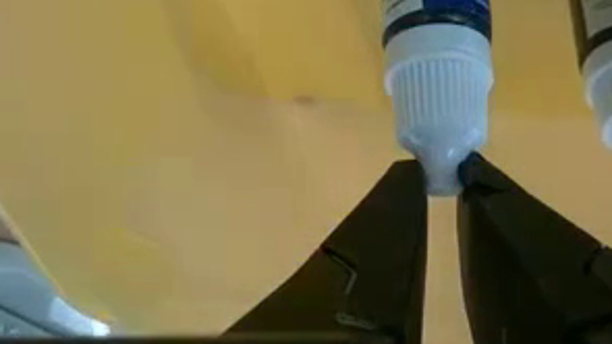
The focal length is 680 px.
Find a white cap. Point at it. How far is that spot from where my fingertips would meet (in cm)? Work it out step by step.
Where the fingertips would meet: at (453, 198), depth ≈ 10.9 cm
White cap: at (440, 65), depth ≈ 10.4 cm
Ahead = object depth − fingertip depth = 10.4 − 10.9 = -0.5 cm
Right of the fingertips ≈ -0.3 cm
Down from the fingertips ≈ -2.1 cm
Distance = √(ahead² + right² + down²) = √((-0.5)² + (-0.3)² + (-2.1)²) = 2.2 cm
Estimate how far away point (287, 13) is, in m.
0.167
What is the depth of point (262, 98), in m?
0.190
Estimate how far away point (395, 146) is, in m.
0.199
